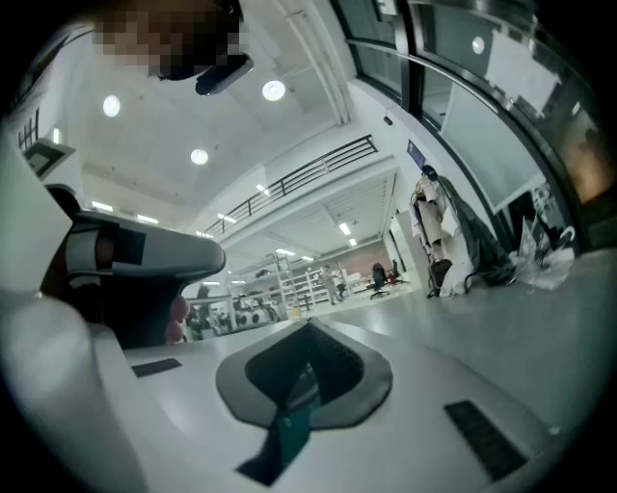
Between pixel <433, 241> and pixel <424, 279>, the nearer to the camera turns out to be pixel <433, 241>.
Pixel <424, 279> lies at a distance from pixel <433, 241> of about 1.22 meters.
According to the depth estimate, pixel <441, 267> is 1.36 meters from the camera.
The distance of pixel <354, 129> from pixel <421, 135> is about 2.71 meters.
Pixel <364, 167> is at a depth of 2.87 meters.
